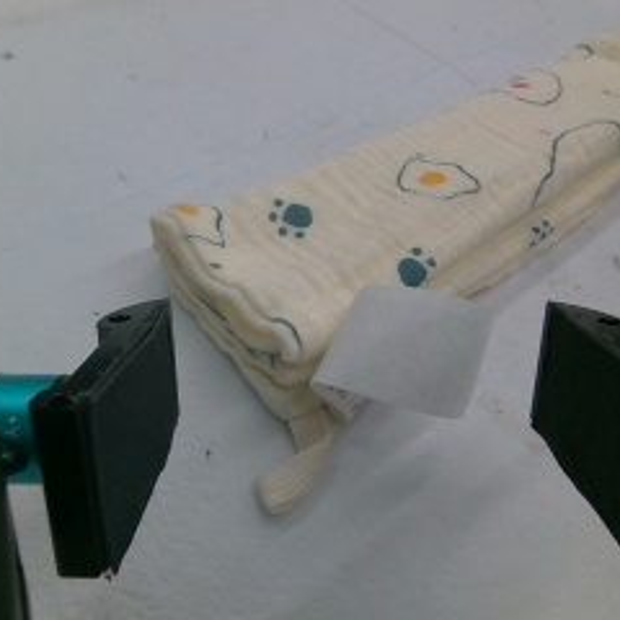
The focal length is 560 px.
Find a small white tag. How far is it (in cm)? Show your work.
Location: (406, 347)
Opposite edges: (331, 342), (477, 374)
Size in pixels = √((477 - 331)² + (374 - 342)²) = 149 px
True size ≈ 3.8 cm
Distance from the camera = focal length · true size / size in pixels = 560 · 3.8 / 149 = 14.3 cm
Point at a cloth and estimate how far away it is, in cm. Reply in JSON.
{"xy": [445, 200], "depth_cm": 19.4}
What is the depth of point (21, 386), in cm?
7.8
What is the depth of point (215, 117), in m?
0.251
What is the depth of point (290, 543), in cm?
14.3
